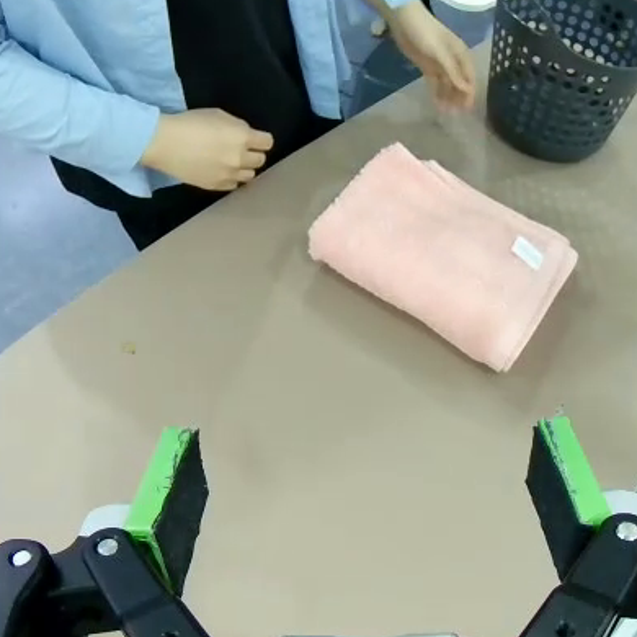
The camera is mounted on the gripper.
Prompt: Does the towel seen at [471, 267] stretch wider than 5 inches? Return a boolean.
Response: true

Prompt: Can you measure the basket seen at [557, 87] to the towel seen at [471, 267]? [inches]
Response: ~11.0 inches

